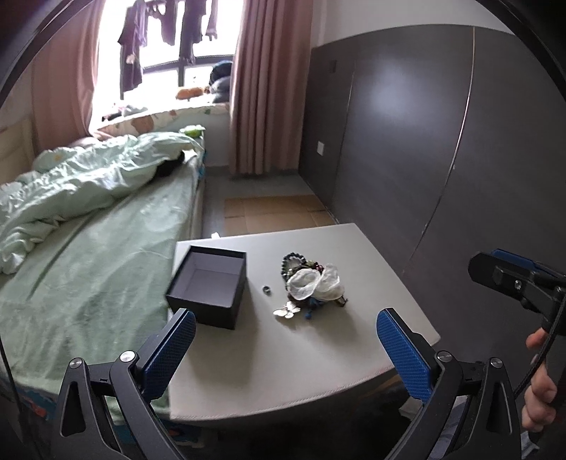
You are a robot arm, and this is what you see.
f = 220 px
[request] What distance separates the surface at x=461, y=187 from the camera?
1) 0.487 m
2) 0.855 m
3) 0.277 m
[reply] 1
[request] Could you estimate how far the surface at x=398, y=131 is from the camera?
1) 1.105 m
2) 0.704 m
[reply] 2
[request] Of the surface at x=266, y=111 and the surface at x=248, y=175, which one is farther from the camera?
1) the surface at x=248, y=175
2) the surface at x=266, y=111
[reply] 1
